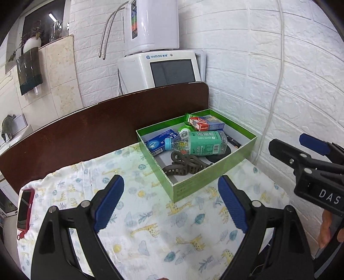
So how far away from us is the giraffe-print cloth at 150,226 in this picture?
21.3 centimetres
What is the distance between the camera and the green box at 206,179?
26.7 centimetres
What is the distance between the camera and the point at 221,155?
33.7 centimetres
